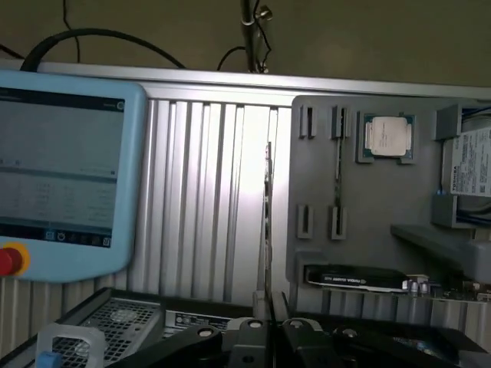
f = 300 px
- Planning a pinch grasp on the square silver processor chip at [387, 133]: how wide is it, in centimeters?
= 5.0
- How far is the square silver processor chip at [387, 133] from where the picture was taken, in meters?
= 0.330
